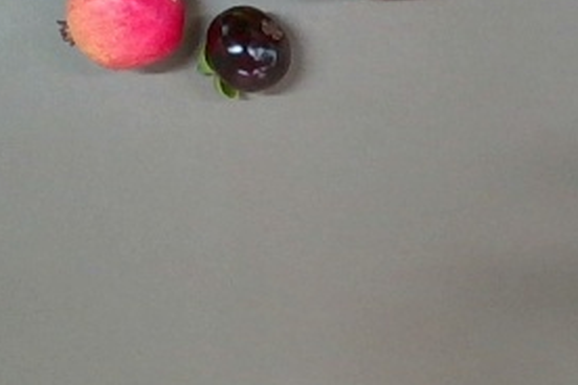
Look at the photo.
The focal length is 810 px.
Which direction, right or left, should a viewer glance to move from the red fruit at pixel (x=126, y=7) over to the dark fruit at pixel (x=248, y=47) in this picture?
Answer:
right
If a line-scan sensor read this frame column by column starting from the left edge, which would it capture first, the dark fruit at pixel (x=248, y=47) or the red fruit at pixel (x=126, y=7)?
Answer:
the red fruit
